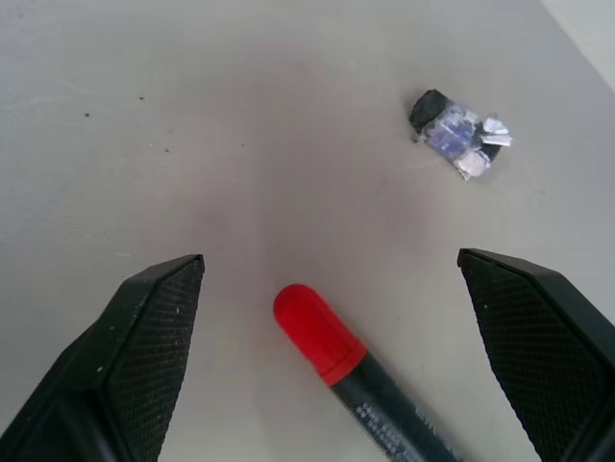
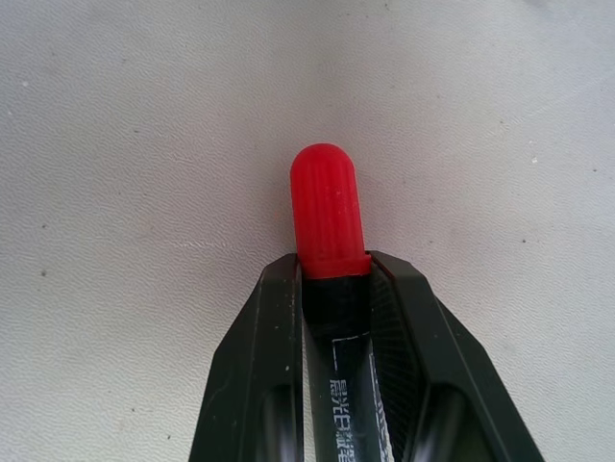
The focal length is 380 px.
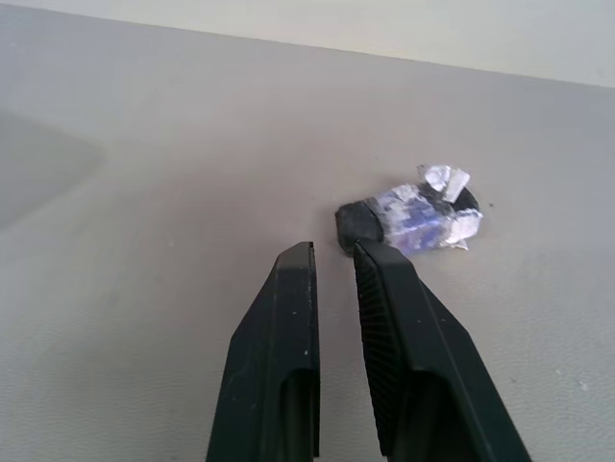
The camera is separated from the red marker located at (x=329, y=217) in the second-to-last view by 8.8 cm.
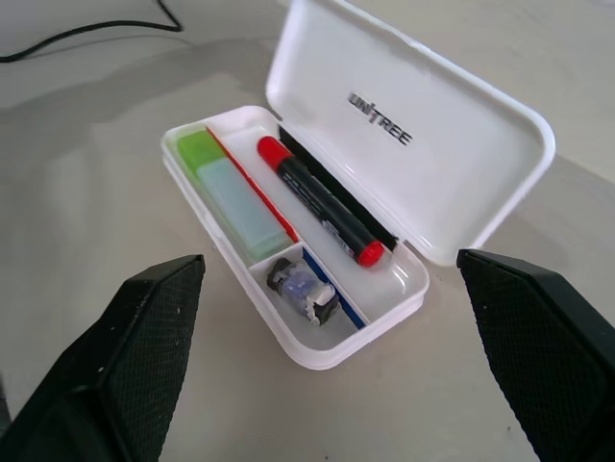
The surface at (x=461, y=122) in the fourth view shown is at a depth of 19.3 cm.
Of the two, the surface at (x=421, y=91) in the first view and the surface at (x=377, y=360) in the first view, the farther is the surface at (x=421, y=91) in the first view.
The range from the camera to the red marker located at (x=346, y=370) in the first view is 12.3 cm.
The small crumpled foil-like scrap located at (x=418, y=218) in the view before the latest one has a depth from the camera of 11.1 cm.
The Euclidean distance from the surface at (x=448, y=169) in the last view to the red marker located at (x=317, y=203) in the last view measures 7.9 cm.
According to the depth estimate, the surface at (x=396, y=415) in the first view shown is 12.5 cm from the camera.
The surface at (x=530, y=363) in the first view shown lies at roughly 7.0 cm from the camera.
